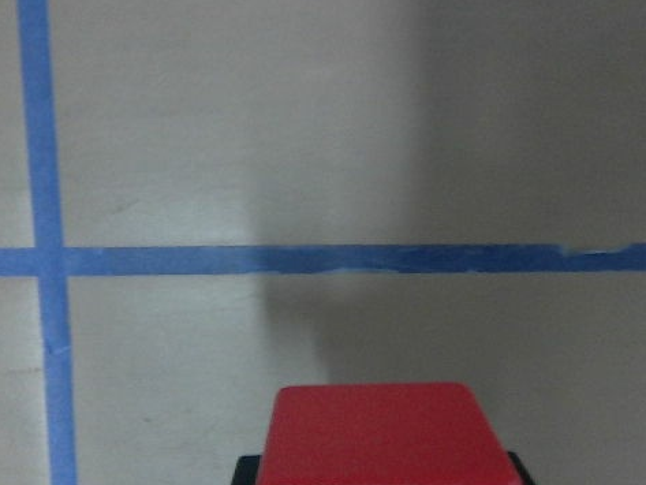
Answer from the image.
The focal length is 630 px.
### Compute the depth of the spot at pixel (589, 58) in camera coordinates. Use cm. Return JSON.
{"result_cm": 21}

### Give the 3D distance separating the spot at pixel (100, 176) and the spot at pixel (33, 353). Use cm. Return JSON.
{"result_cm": 7}

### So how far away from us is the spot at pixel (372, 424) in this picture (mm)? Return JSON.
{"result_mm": 141}

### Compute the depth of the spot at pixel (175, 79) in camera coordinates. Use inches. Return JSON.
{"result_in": 8}

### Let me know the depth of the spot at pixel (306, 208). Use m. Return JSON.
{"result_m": 0.21}

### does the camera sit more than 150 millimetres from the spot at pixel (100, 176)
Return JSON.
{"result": true}

